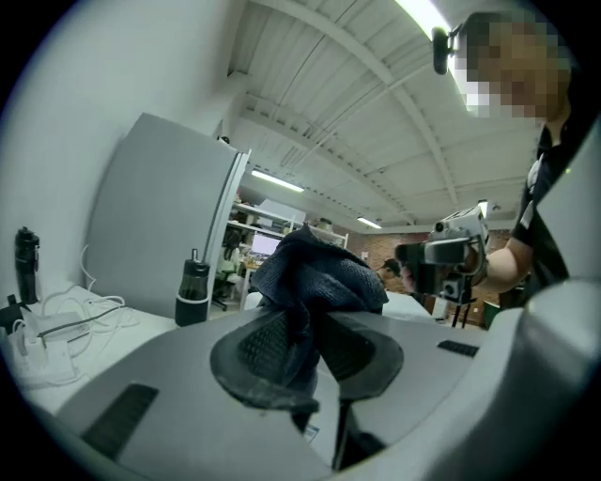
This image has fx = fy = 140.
How far is pixel (226,256) from pixel (402,168)? (in m)
Around 3.33 m, point to point.
i need the depth for pixel (233,271)
(in m)
Somewhere near 2.04 m.
Measure how far pixel (343,136) and pixel (233,271) are from each other. (in m)
It's about 2.69 m.
which one closer to camera, pixel (343,136) or pixel (249,139)?
It's pixel (343,136).
Give me the range from the camera to pixel (234,300). (in m)
It's roughly 2.30 m from the lens.
Depth of pixel (402,168) from the viewer? (in m)
2.13 m, roughly.
I'm checking: pixel (175,256) further than 0.3 m from the camera?
yes
